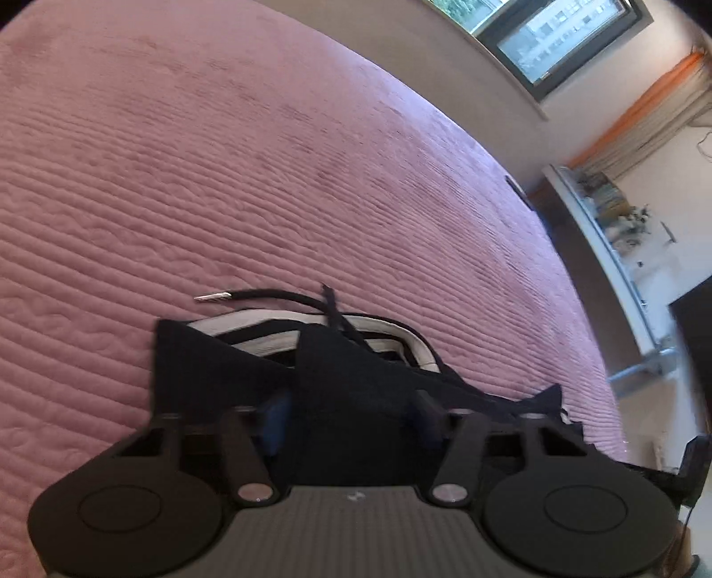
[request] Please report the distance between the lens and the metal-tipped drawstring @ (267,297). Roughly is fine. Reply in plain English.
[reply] About 8 inches from the camera.
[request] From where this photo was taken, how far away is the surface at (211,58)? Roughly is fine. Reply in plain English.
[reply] It's 12 inches away.
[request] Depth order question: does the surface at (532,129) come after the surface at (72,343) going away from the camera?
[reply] yes
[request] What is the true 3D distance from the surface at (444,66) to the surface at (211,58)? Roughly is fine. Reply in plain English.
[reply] Estimated: 65 inches.
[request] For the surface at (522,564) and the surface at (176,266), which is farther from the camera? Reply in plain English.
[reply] The farther one is the surface at (176,266).
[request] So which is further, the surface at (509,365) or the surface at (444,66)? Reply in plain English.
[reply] The farther one is the surface at (444,66).
